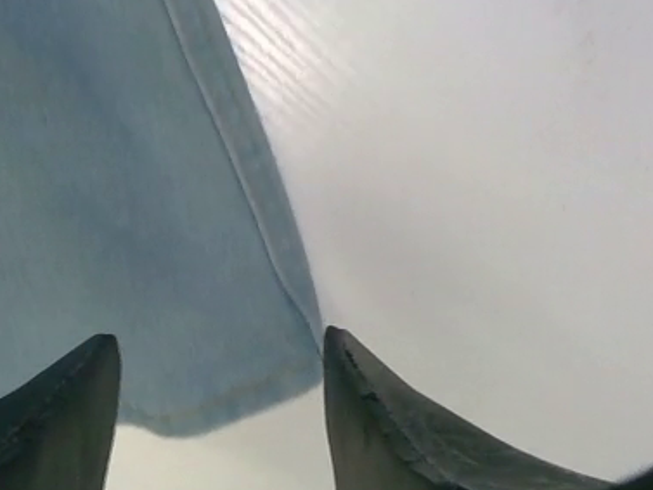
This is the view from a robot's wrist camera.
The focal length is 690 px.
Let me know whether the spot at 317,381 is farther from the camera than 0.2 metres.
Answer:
Yes
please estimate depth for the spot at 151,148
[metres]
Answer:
0.231
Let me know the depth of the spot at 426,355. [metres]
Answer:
0.294
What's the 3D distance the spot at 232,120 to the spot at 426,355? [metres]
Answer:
0.130
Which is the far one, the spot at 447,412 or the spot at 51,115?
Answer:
spot at 51,115
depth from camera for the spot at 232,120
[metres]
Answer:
0.236
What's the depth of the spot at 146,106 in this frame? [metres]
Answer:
0.226
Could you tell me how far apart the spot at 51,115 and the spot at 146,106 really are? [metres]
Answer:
0.032
